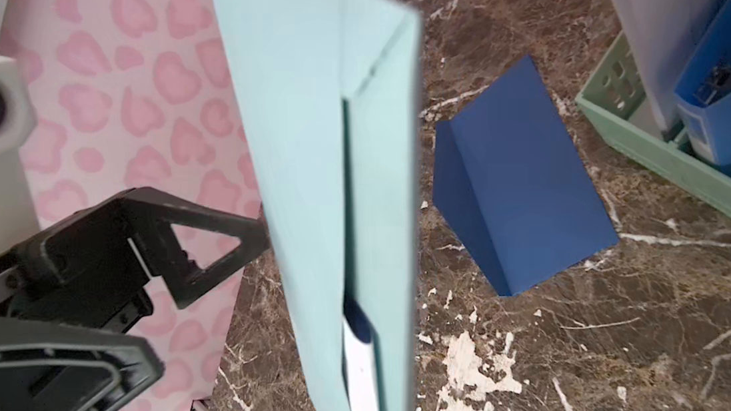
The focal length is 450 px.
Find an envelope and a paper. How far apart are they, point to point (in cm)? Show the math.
Envelope: at (318, 40), depth ≈ 7.5 cm
Paper: at (518, 204), depth ≈ 46.3 cm
Gap across the image ≈ 14.2 cm
Depth gap = 46.3 − 7.5 = 38.8 cm
Total distance = √(gap across the image² + depth gap²) = √(14.2² + 38.8²) = 41.3 cm
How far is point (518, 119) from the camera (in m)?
0.477
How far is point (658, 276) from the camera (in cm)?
37.1
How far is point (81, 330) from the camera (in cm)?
14.5
